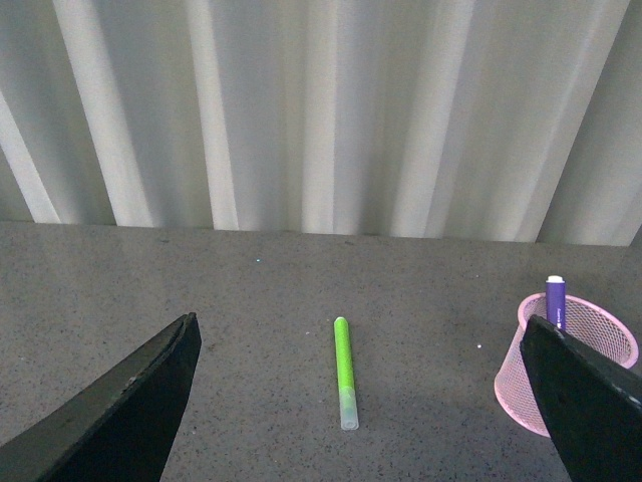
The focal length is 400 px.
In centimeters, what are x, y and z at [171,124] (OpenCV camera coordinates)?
(-22.8, -18.7, 60.6)

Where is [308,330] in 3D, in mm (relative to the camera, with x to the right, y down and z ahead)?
(-14, 97, 465)

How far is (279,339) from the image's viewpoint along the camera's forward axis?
451 millimetres

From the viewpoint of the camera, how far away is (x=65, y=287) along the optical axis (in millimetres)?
515

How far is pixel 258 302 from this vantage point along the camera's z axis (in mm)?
503

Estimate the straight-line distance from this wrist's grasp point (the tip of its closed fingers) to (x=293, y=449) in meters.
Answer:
0.286

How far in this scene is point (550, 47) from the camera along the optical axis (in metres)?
0.506

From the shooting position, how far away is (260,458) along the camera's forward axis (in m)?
0.333

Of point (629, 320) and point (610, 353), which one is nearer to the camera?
point (610, 353)

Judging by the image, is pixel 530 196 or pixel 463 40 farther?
pixel 530 196

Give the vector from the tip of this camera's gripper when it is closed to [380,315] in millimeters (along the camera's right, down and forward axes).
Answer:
(65, 63, 391)

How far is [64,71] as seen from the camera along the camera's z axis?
559 mm

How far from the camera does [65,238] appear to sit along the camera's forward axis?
61.7 cm

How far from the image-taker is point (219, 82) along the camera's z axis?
0.517m

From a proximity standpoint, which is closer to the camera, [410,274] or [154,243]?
[410,274]

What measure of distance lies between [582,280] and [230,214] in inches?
21.10

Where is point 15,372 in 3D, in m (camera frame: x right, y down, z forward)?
(-0.307, 0.126, 0.399)

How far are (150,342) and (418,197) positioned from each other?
0.564 metres

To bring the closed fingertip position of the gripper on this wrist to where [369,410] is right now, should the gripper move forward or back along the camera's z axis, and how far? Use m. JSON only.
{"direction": "forward", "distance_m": 0.276}

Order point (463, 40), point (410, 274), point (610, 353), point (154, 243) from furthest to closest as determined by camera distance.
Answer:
point (154, 243) > point (410, 274) > point (463, 40) > point (610, 353)

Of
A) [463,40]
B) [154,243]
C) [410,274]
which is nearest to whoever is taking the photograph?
[463,40]

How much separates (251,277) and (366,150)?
0.831 ft

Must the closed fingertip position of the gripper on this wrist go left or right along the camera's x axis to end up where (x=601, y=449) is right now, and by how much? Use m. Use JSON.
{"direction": "right", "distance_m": 0.044}

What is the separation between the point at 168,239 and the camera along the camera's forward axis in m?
0.625

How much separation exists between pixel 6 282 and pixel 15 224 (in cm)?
17.4

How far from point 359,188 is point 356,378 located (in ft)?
1.040

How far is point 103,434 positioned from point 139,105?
598 millimetres
